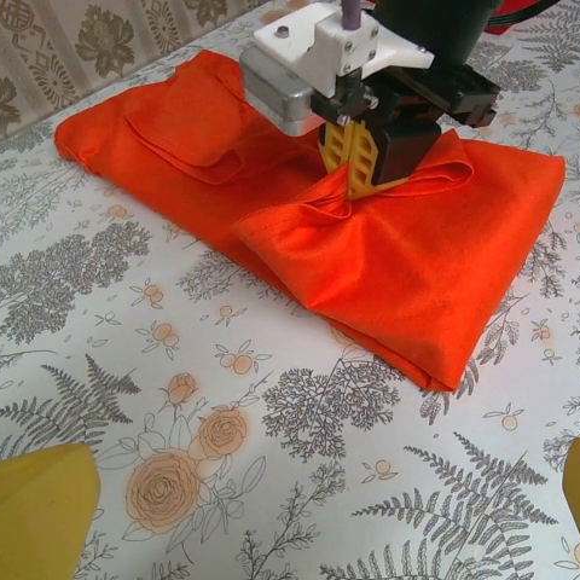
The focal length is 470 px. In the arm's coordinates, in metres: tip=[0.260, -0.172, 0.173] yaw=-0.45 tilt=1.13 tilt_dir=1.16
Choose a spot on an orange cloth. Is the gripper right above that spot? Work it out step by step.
Orange cloth: at (409, 268)
Spot straight below the gripper: (358, 575)
Error right in the image ≈ 0.039 m
Error up in the image ≈ 0.148 m
Image right, in the arm's axes = (cos(yaw), sin(yaw)) = (cos(-0.45), sin(-0.45)) = (0.900, -0.435)
Image up, in the arm's axes = (-sin(yaw), cos(yaw)) = (0.435, 0.900)
Move = error right · image right + error up · image up = 0.039 · (0.900, -0.435) + 0.148 · (0.435, 0.900) = (0.099, 0.116) m
Target = tip + move = (0.260, -0.172) + (0.099, 0.116) = (0.359, -0.056) m
Distance to move = √(0.099² + 0.116²) = 0.153 m
Lined up (within 0.02 m)? 0.153 ≥ 0.02, so no
